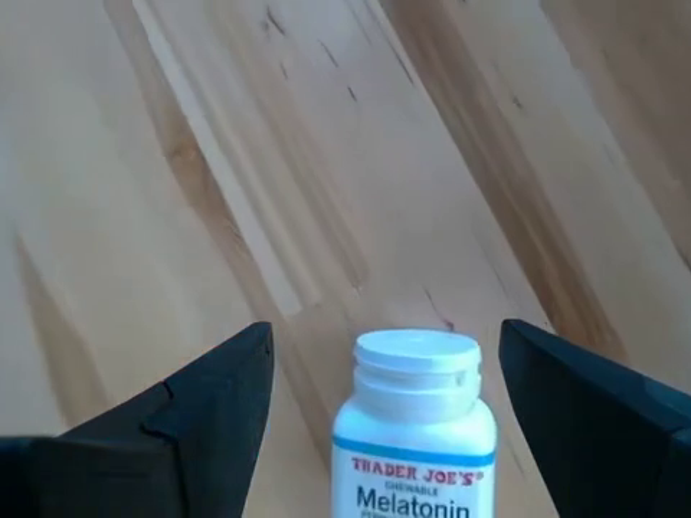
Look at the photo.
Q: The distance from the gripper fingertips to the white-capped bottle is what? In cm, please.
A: 3.4 centimetres
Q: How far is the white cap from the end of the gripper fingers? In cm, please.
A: 2.8 centimetres
